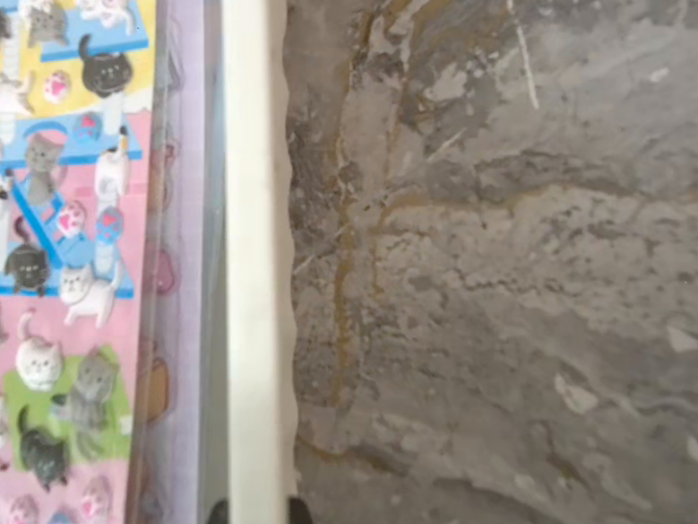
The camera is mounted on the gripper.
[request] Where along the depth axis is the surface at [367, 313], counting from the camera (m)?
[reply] About 0.131m
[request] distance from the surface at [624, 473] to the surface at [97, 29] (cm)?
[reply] About 12.6cm
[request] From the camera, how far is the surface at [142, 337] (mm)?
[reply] About 113mm
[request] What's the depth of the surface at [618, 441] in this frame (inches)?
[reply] About 4.6in
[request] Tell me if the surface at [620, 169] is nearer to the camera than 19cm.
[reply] Yes
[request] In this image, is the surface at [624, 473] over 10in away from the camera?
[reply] No
